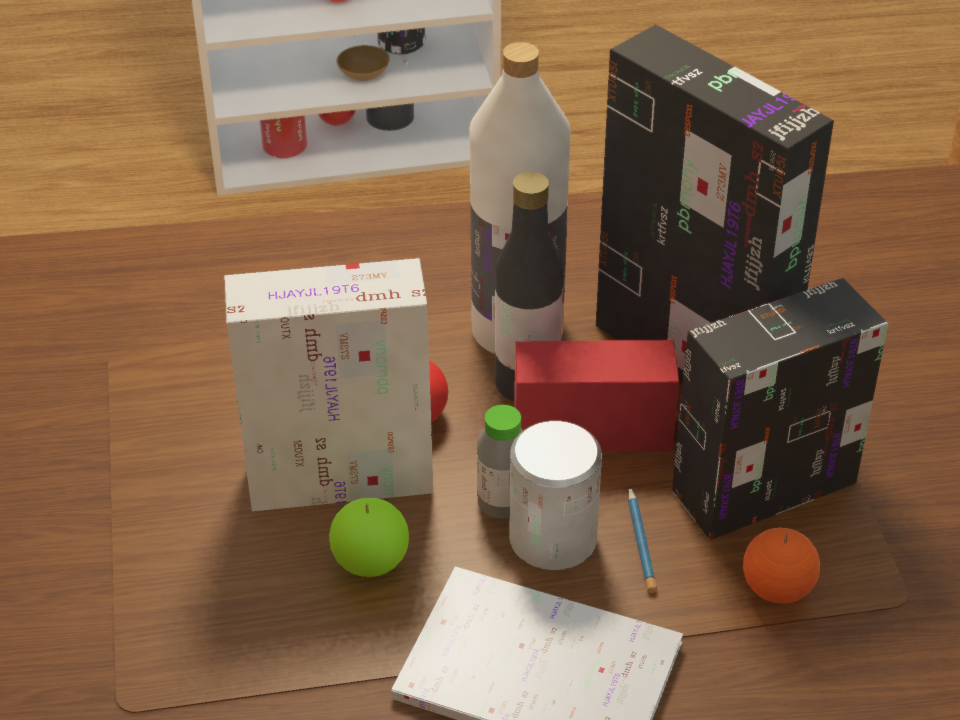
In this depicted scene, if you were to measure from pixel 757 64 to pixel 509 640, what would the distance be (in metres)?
2.289

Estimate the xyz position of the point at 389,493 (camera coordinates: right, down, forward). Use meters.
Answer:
(-0.079, 0.116, 1.563)

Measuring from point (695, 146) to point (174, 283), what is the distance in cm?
57.0

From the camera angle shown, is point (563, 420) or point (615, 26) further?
point (615, 26)

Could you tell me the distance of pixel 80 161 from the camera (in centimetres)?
329.8

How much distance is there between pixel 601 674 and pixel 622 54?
513mm

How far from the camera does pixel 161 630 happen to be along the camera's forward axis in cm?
146.2

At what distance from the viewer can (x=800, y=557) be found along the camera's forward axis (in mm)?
1446

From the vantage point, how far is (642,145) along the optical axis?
154.6cm

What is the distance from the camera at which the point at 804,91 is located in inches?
135.85

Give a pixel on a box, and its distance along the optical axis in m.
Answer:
(332,382), 1.465 m

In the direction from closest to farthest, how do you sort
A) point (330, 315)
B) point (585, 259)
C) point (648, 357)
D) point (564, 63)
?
point (330, 315)
point (648, 357)
point (585, 259)
point (564, 63)

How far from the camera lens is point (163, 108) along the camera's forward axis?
3420 mm

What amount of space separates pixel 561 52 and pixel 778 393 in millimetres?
2206

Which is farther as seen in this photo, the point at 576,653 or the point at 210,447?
the point at 210,447

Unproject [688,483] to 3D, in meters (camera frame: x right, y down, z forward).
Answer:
(0.178, 0.105, 1.534)

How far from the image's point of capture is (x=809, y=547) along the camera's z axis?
145.6 centimetres

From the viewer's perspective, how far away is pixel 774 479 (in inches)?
59.67
